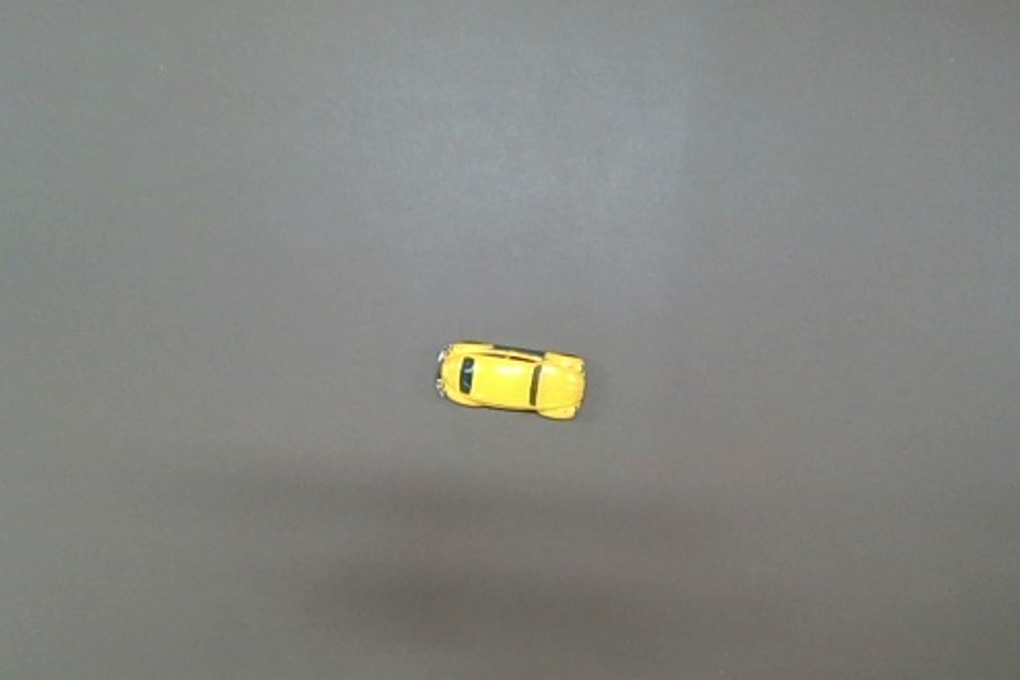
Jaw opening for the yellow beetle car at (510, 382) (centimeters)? 4.7 cm.
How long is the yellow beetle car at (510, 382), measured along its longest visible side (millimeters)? 110 mm.
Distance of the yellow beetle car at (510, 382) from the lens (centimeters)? 57.4 cm.
